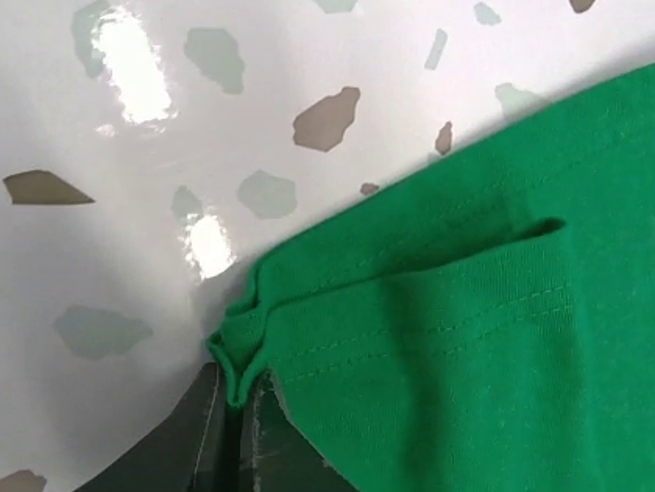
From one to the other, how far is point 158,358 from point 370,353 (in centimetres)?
5.5

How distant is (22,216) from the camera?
0.416 feet

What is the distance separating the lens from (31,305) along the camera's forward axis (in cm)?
12.9

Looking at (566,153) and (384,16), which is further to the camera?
(566,153)

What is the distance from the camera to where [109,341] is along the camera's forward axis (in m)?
0.137

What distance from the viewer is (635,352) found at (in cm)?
20.0

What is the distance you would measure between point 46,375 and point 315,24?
0.341 ft

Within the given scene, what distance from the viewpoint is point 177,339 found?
0.143 m

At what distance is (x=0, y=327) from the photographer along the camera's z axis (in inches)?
4.99

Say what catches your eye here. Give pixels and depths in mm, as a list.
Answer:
- green hem (239,347): 145 mm

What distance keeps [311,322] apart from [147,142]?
0.059m

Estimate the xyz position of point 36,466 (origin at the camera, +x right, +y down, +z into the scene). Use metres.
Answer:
(-0.067, 0.051, 0.132)

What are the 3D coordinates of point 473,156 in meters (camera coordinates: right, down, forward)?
(0.039, -0.024, 0.169)

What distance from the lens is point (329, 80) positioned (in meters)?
0.152

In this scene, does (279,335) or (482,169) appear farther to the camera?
(482,169)

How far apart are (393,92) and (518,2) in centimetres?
4.5

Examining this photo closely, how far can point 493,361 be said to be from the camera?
170mm
